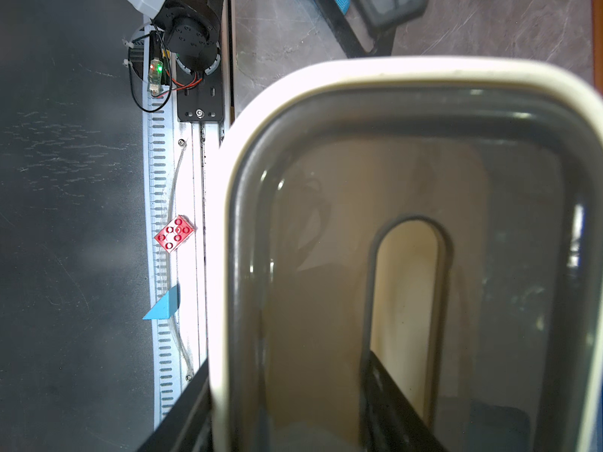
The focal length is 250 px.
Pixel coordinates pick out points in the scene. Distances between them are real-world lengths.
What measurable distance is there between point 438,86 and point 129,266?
17.69 inches

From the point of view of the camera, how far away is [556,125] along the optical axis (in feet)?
0.23

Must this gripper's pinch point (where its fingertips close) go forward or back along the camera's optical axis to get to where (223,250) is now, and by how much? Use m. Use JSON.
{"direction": "back", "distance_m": 0.032}

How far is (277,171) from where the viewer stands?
0.222 feet

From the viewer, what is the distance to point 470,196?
0.08 metres

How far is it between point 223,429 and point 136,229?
394 mm

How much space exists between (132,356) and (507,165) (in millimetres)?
496

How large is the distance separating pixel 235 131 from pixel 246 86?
1.332 ft

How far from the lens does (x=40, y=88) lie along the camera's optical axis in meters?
0.36

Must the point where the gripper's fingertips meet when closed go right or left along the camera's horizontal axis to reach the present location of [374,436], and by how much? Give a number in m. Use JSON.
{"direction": "right", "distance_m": 0.025}

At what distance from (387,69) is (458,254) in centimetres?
5.5

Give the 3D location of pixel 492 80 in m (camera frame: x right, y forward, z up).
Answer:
(0.048, 0.064, 0.034)

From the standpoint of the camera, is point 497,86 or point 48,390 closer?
point 497,86

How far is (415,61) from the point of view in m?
0.06

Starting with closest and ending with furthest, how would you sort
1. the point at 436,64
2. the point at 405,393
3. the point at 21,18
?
the point at 436,64, the point at 405,393, the point at 21,18

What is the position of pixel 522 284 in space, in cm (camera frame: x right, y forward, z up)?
(6.9, 8.2, -1.7)

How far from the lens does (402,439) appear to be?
0.06 metres

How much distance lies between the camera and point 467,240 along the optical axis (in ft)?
0.26

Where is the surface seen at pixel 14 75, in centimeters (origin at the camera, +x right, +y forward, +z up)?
(-42.2, 35.3, 20.6)

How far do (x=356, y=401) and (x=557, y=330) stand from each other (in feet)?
0.22

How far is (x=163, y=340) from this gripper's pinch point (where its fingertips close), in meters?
0.39

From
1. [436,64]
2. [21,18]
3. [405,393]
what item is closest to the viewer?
[436,64]

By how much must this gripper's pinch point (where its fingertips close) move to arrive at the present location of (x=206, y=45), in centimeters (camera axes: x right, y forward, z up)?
(-12.2, 22.8, 27.0)

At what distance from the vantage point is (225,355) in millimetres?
69

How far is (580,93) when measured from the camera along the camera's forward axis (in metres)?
0.07

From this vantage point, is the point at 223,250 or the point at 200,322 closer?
the point at 223,250

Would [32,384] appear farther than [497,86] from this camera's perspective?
Yes
